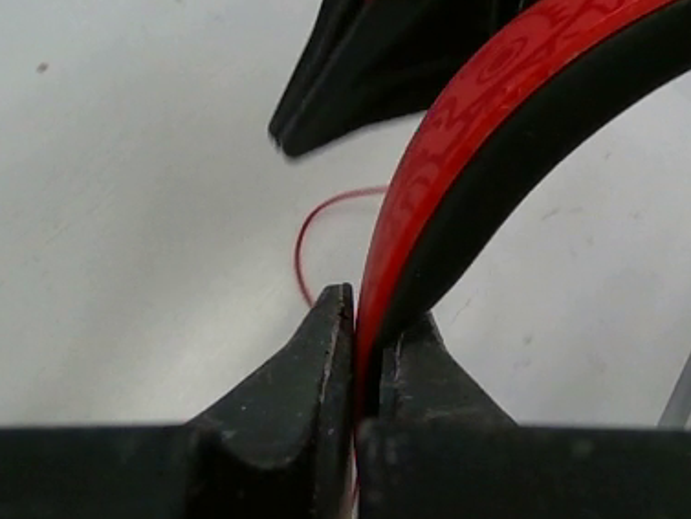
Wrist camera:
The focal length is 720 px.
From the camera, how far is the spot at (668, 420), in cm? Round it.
The camera is 50 cm from the spot at (668, 420).
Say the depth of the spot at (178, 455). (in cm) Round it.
The spot at (178, 455) sits about 4 cm away.
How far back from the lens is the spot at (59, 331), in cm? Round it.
About 44 cm.
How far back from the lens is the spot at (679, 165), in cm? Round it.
Its depth is about 60 cm.
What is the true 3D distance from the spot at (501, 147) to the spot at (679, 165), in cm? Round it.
Close to 58 cm.
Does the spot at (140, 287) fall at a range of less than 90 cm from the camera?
yep
